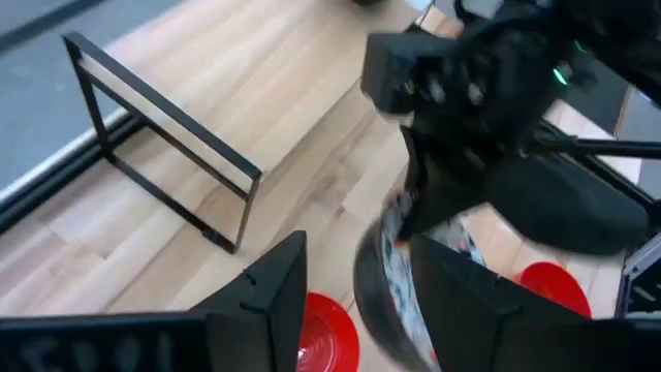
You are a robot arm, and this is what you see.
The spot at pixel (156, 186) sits 16.5 in from the camera.
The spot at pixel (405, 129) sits 9.0 in from the camera.
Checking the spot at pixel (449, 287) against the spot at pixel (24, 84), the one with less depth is the spot at pixel (449, 287).
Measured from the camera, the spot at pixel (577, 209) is 5.2 in away.
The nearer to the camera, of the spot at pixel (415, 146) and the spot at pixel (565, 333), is the spot at pixel (565, 333).
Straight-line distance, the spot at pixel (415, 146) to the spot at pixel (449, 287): 6.1 in.
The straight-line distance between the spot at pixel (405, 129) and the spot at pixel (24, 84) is 64.1 in.
